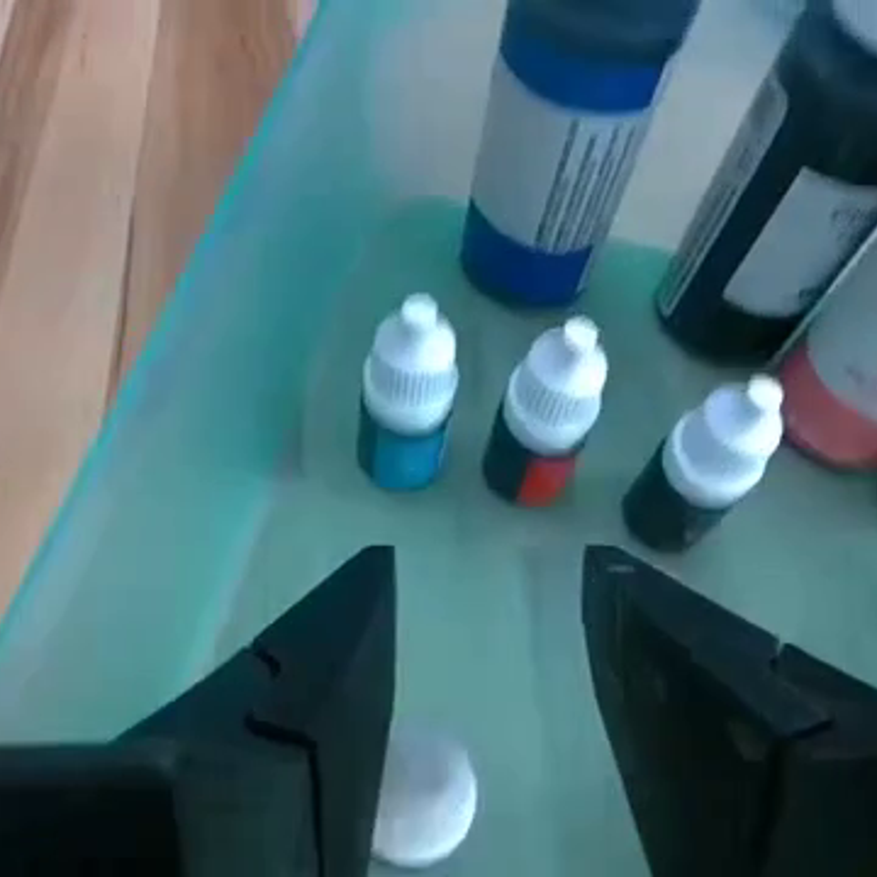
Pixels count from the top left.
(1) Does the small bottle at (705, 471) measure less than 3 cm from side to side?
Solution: Yes
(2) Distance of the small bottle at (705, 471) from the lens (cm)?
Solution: The distance between the lens and the small bottle at (705, 471) is 14.5 cm.
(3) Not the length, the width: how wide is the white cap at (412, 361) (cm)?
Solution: The true width of the white cap at (412, 361) is 1.6 cm.
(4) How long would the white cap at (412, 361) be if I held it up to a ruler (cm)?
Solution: The longest side of the white cap at (412, 361) is approximately 2.6 cm.
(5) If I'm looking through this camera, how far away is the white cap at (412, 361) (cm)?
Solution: From the lens, the white cap at (412, 361) is about 14.1 cm away.
